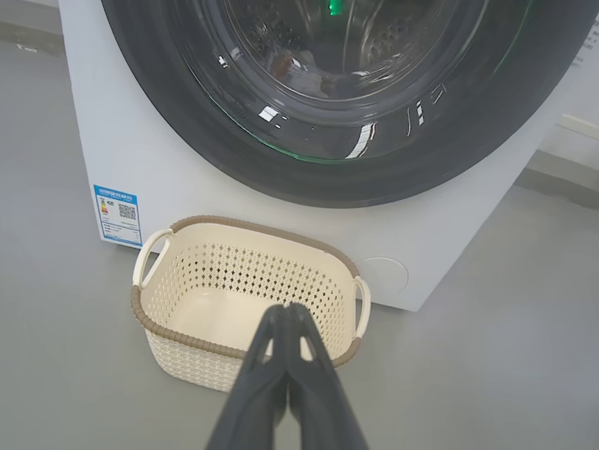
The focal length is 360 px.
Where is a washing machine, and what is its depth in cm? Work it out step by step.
Pixel: (335, 116)
Opposite edges: (83, 151), (533, 151)
Apparent size = 533 − 83 = 450 px
Physical size ≈ 58.1 cm
Depth = focal length × physical size / apparent size = 360 × 58.1 / 450 = 46.5 cm
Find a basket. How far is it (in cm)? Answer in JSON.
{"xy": [233, 267], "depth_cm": 57.5}
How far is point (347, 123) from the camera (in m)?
0.43
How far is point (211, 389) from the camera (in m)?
0.47
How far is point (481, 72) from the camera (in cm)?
35.8
